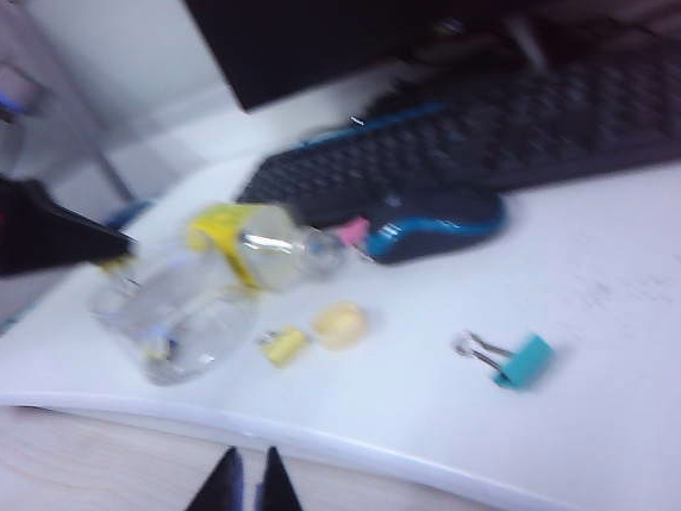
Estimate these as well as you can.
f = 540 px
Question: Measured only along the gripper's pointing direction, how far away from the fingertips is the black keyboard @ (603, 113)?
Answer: 297 mm.

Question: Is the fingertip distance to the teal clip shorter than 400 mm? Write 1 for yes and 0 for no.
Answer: 1

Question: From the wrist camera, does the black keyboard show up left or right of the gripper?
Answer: Right.

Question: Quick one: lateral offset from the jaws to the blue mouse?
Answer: Right 86 mm.

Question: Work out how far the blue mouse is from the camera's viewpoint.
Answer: 345 mm.

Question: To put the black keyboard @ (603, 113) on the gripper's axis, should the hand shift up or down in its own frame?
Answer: Down.

